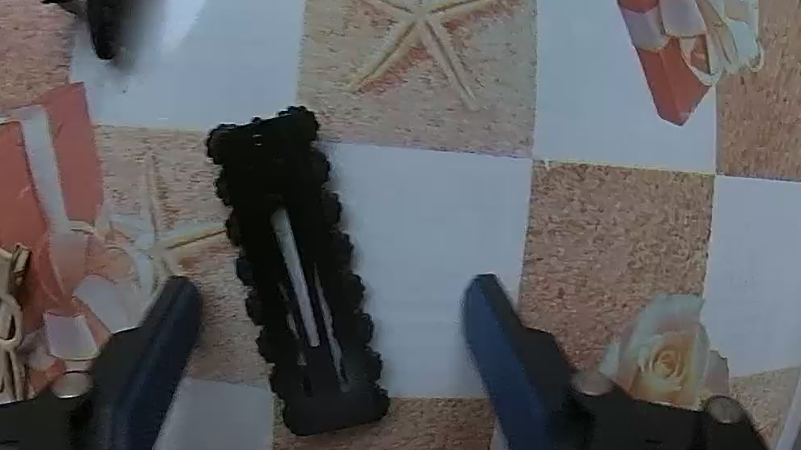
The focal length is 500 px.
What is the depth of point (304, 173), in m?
0.118
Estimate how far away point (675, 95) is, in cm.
12.1
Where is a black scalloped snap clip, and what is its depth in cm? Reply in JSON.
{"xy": [301, 256], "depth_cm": 11.8}
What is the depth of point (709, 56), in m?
0.120
